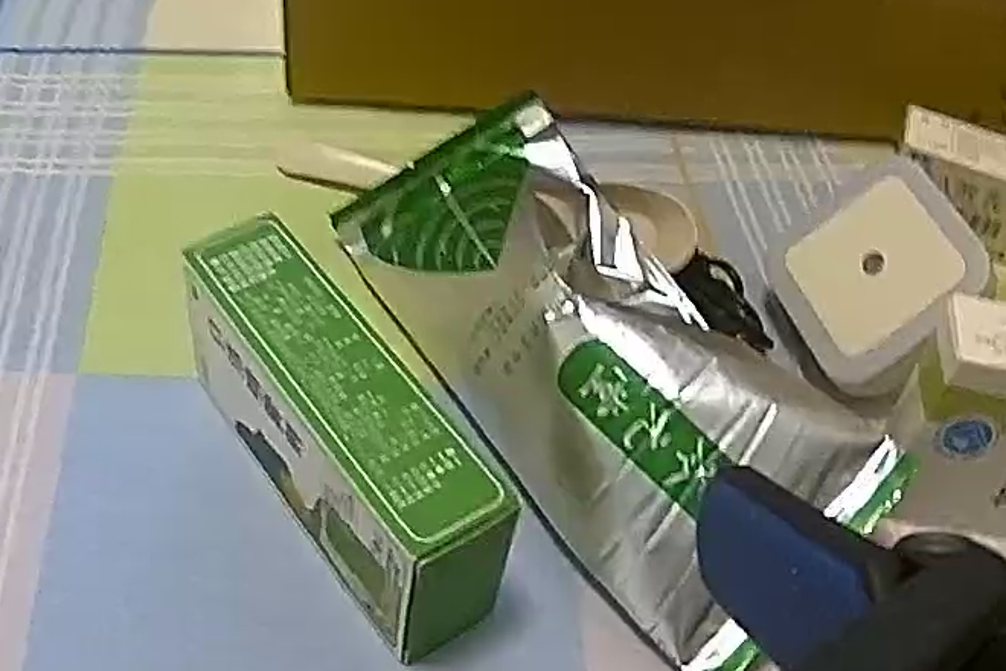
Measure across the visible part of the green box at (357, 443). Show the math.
Actual size ≈ 12.3 cm
Endpoints: (207, 240), (484, 615)
Size in pixels = √((484 - 207)² + (615 - 240)²) = 466 px
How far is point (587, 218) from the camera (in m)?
0.354
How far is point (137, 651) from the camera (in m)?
0.279
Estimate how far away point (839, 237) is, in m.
0.345
